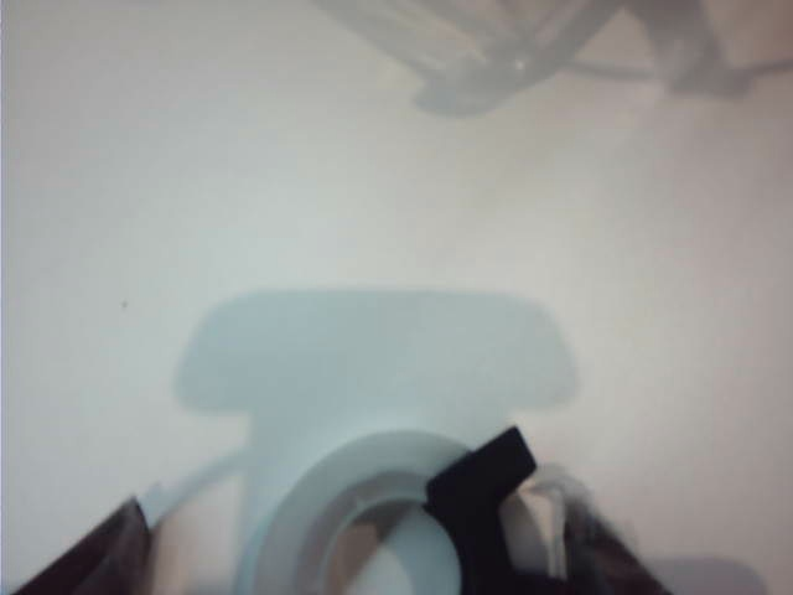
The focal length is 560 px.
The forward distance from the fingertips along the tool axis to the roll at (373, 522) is 0.8cm.
